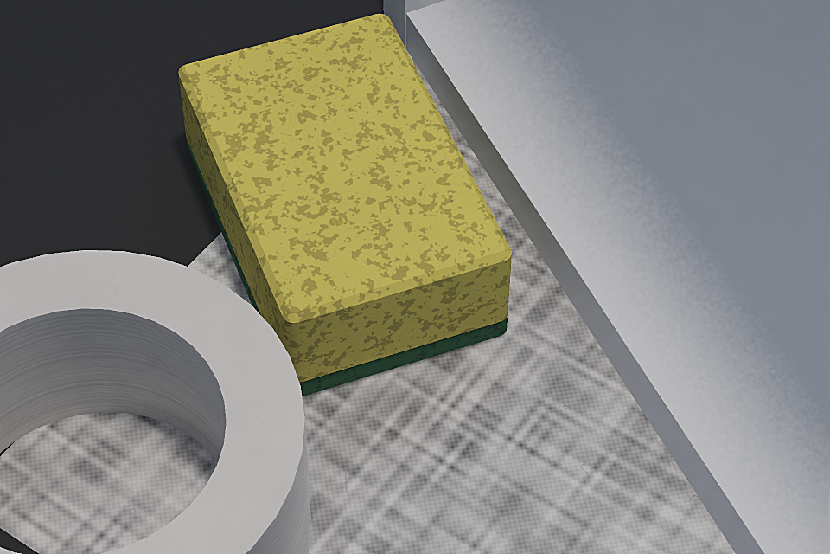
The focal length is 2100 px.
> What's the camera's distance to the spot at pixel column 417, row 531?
0.569 meters.
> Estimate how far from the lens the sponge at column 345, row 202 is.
0.591 meters.
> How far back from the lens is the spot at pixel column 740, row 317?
0.594 meters.
